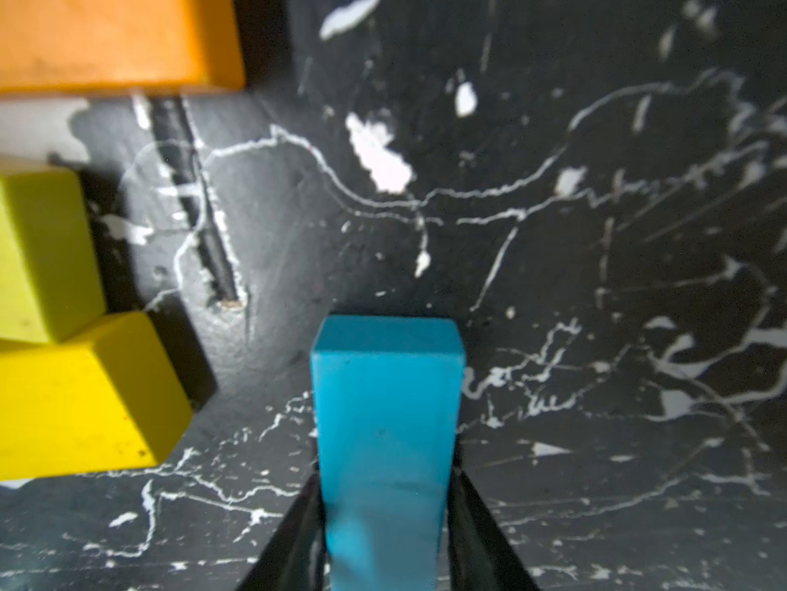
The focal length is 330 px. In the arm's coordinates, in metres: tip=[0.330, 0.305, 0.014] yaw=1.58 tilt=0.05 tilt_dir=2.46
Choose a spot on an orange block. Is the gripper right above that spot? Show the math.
Orange block: pixel (3, 46)
Where the gripper would land: (390, 488)
Gap right in the image ≈ -0.053 m
Gap up in the image ≈ 0.095 m
Image right, in the arm's axes = (cos(yaw), sin(yaw)) = (cos(1.58), sin(1.58)) = (-0.009, 1.000)
Image up, in the arm's axes = (-sin(yaw), cos(yaw)) = (-1.000, -0.009)
Move = gap right × image right + gap up × image up = -0.053 × (-0.009, 1.000) + 0.095 × (-1.000, -0.009) = (-0.095, -0.054) m
Goal = tip + move = (0.330, 0.305) + (-0.095, -0.054) = (0.235, 0.251) m
Distance to move = √((-0.095)² + (-0.054)²) = 0.109 m
Lined up (within 0.02 m)? 0.109 ≥ 0.02, so no
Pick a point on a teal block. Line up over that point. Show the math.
Teal block: pixel (387, 366)
Where the gripper would land: (390, 488)
Gap right in the image ≈ -0.002 m
Gap up in the image ≈ 0.049 m
Image right, in the arm's axes = (cos(yaw), sin(yaw)) = (cos(1.58), sin(1.58)) = (-0.009, 1.000)
Image up, in the arm's axes = (-sin(yaw), cos(yaw)) = (-1.000, -0.009)
Move = gap right × image right + gap up × image up = -0.002 × (-0.009, 1.000) + 0.049 × (-1.000, -0.009) = (-0.049, -0.002) m
Goal = tip + move = (0.330, 0.305) + (-0.049, -0.002) = (0.281, 0.303) m
Distance to move = √((-0.049)² + (-0.002)²) = 0.049 m
Lined up already (within 0.02 m)? 0.049 ≥ 0.02, so no
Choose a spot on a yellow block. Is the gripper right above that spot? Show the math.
Yellow block: pixel (82, 405)
Where the gripper would land: (390, 488)
Gap right in the image ≈ -0.062 m
Gap up in the image ≈ 0.041 m
Image right, in the arm's axes = (cos(yaw), sin(yaw)) = (cos(1.58), sin(1.58)) = (-0.009, 1.000)
Image up, in the arm's axes = (-sin(yaw), cos(yaw)) = (-1.000, -0.009)
Move = gap right × image right + gap up × image up = -0.062 × (-0.009, 1.000) + 0.041 × (-1.000, -0.009) = (-0.040, -0.062) m
Goal = tip + move = (0.330, 0.305) + (-0.040, -0.062) = (0.290, 0.243) m
Distance to move = √((-0.040)² + (-0.062)²) = 0.074 m
Lined up (within 0.02 m)? 0.074 ≥ 0.02, so no
